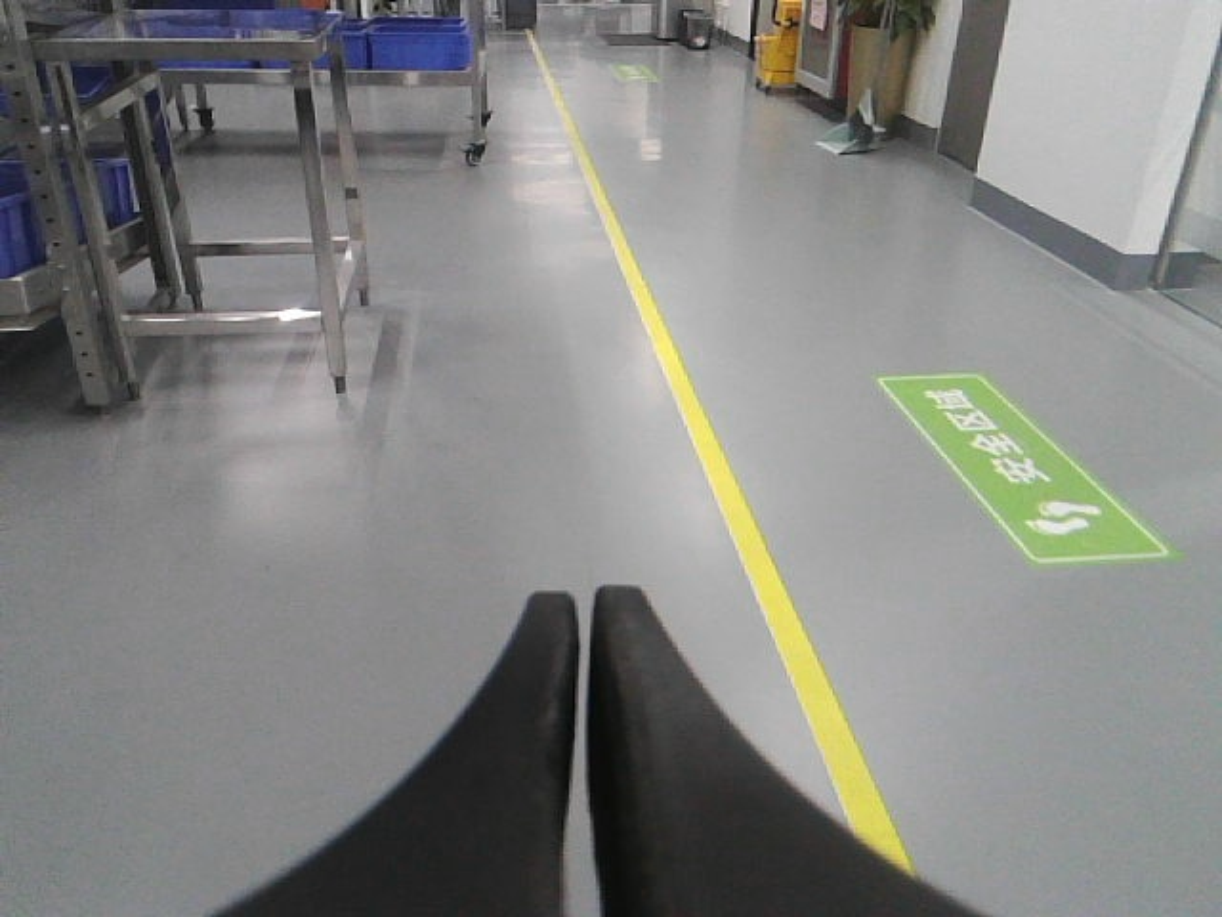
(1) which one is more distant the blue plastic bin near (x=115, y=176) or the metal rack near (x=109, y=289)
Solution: blue plastic bin
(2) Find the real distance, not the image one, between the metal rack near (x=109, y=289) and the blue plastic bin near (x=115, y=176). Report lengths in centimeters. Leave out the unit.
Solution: 52.7
